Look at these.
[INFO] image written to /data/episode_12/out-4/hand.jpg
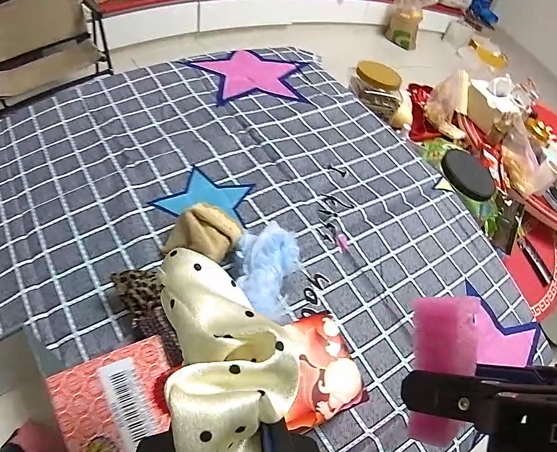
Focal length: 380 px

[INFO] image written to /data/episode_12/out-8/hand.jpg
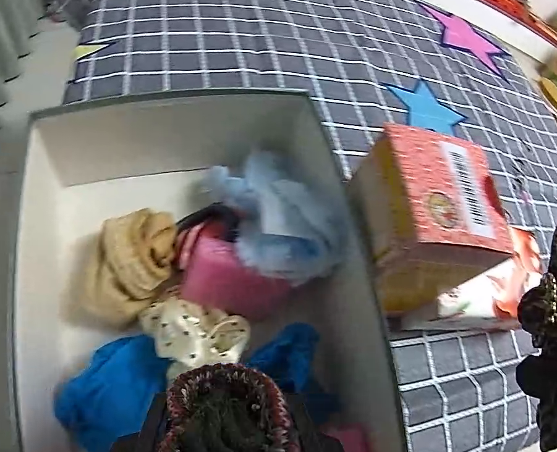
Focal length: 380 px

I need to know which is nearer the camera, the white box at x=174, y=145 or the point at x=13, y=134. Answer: white box at x=174, y=145
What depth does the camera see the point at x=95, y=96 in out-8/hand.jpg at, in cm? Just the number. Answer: 35.3
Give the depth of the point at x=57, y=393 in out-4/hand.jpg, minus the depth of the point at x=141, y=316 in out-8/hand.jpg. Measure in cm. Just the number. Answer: -6.6
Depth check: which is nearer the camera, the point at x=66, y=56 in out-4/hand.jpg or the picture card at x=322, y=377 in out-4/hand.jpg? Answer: picture card at x=322, y=377 in out-4/hand.jpg
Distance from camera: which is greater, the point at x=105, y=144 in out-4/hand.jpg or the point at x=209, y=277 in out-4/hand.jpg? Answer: point at x=105, y=144 in out-4/hand.jpg
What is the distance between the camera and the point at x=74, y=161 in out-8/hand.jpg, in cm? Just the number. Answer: 27.6
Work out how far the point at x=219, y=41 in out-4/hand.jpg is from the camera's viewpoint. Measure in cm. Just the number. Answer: 183.9
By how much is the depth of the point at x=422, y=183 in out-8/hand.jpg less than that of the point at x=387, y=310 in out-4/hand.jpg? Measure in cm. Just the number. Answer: 23.7
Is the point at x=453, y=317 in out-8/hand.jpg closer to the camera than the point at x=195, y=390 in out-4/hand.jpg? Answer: No
